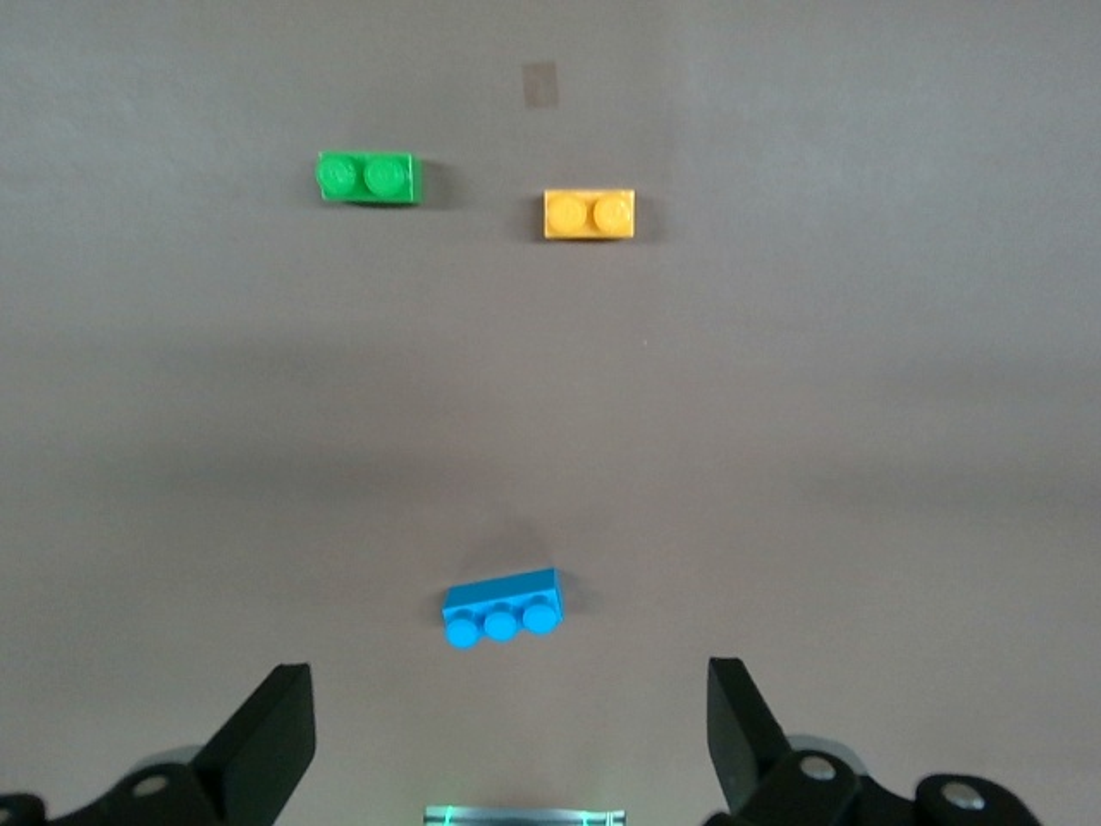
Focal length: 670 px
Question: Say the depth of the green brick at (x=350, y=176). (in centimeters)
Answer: In this image, the depth of the green brick at (x=350, y=176) is roughly 44.2 centimeters.

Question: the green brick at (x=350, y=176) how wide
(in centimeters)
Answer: The green brick at (x=350, y=176) has a width of 3.1 centimeters.

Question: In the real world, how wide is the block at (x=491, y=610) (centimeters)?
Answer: In reality, the block at (x=491, y=610) is 5.4 centimeters wide.

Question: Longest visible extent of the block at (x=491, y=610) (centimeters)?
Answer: Lengthwise, the block at (x=491, y=610) comes in at around 9.6 centimeters.

